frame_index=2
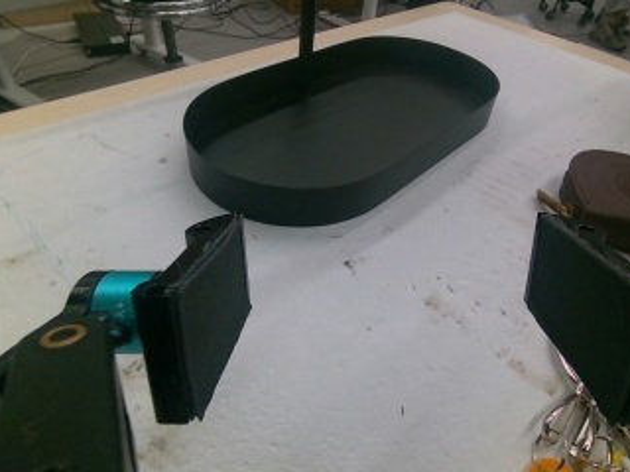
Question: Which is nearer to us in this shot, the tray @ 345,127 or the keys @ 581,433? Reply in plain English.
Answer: The keys, it seems.

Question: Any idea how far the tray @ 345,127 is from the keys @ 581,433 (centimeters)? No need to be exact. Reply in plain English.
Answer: 26 cm or so.

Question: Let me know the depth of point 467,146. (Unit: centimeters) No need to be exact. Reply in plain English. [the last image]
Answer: Close to 34 cm.

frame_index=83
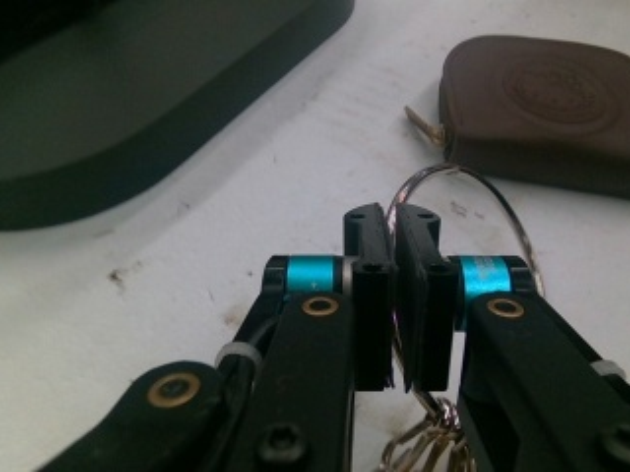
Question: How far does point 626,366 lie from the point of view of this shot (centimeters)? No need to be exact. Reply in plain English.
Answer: Roughly 15 cm from the viewpoint.

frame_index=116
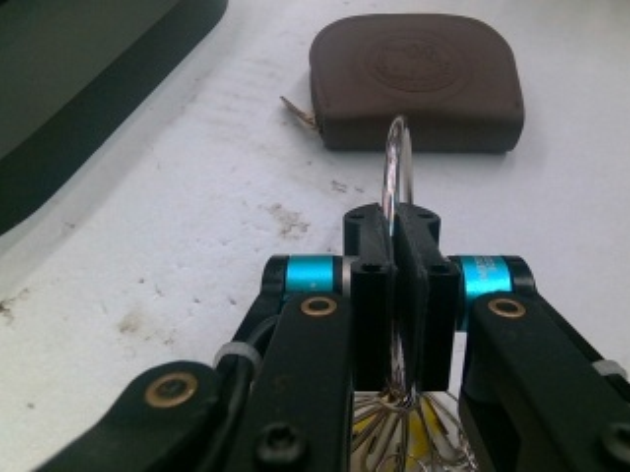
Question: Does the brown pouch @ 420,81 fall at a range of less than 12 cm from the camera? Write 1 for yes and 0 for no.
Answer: 0

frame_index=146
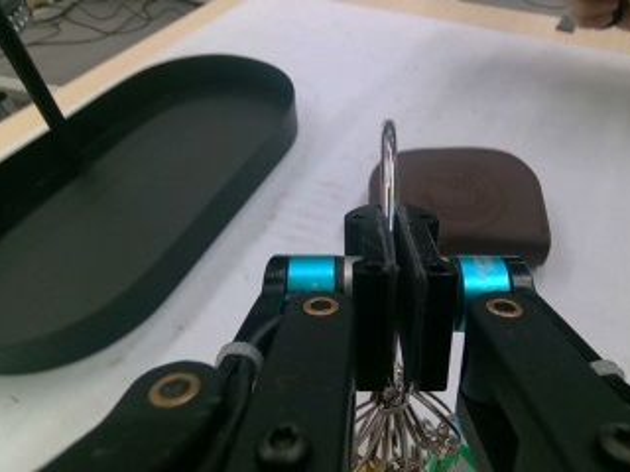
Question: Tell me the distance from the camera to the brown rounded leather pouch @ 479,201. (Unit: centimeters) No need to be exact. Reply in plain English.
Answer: Approximately 25 cm.

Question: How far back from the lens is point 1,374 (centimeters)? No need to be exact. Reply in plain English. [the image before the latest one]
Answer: Approximately 16 cm.

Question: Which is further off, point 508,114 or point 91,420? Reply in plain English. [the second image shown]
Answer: Probably point 508,114.

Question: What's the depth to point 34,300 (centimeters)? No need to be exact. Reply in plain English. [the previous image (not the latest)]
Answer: Approximately 18 cm.

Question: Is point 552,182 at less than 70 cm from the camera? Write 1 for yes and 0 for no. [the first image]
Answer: 1

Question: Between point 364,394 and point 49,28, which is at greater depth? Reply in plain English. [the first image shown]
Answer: point 49,28

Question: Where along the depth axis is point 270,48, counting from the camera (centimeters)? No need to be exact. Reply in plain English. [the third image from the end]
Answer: It's roughly 22 cm from the lens.

